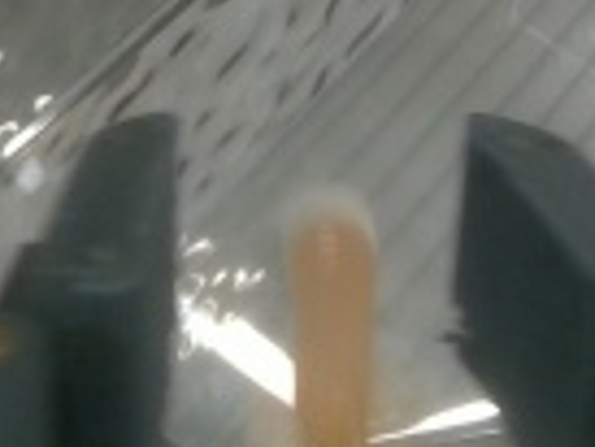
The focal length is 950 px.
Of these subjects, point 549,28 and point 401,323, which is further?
point 549,28

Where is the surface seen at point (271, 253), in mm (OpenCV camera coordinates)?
(-6, 7, 224)

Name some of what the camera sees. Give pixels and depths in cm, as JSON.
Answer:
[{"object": "pale wooden handle", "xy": [327, 366], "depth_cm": 20.9}]

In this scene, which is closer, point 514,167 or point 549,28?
point 514,167

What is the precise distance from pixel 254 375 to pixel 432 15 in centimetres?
11.0

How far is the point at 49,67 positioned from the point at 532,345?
17.1 centimetres

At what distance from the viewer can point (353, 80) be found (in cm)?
24.7

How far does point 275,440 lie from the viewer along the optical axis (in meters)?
0.20

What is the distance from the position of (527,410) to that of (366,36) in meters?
0.17

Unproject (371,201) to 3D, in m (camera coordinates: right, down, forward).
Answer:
(0.017, -0.006, 0.231)

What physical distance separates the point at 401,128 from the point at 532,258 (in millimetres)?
152

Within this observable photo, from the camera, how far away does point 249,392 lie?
210mm

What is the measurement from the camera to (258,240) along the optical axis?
226 mm

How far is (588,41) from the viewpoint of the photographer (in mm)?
251

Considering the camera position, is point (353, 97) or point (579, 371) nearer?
point (579, 371)

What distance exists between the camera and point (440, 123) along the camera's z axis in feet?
0.79

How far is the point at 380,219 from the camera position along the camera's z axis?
0.750ft

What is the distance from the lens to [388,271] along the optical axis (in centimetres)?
22.2
